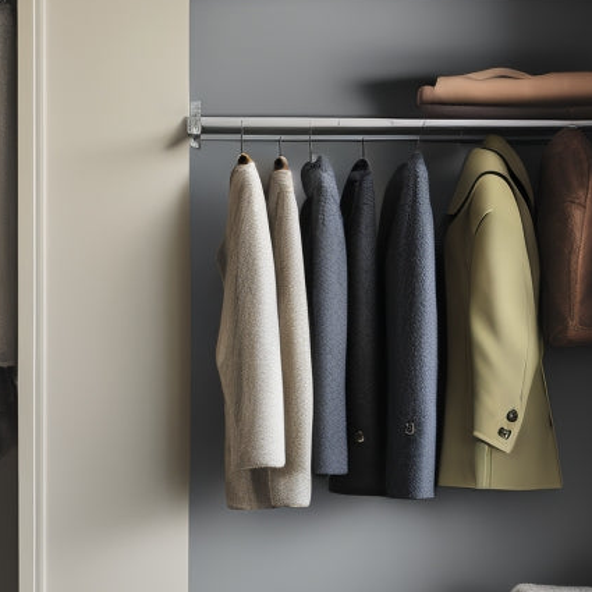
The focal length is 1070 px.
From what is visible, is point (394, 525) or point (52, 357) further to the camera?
point (394, 525)

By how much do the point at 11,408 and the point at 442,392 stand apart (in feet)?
3.10

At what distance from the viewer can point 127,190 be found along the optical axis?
2.17 meters

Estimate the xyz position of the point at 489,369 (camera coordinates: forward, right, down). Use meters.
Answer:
(2.30, 0.42, 0.16)

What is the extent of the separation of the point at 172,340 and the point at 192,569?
69 centimetres

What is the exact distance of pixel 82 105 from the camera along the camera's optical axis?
7.09 feet

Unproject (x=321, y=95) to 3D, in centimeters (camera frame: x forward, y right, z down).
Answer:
(263, 6, -48)

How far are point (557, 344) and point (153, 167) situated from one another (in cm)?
99

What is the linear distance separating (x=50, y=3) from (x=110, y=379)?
0.76m

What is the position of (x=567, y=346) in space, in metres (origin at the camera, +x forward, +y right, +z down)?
(2.47, 0.63, 0.12)

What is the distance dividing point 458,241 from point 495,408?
1.30 feet

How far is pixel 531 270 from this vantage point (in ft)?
7.93

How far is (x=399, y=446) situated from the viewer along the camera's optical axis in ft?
7.42

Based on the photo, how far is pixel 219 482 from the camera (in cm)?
254

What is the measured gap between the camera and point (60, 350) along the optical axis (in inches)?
84.1

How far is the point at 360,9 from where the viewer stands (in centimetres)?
264

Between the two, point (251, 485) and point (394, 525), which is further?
point (394, 525)

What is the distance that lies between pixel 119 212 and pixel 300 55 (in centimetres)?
73

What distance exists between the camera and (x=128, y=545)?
2122 mm

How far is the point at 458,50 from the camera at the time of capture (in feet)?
8.73

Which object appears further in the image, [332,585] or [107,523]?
[332,585]
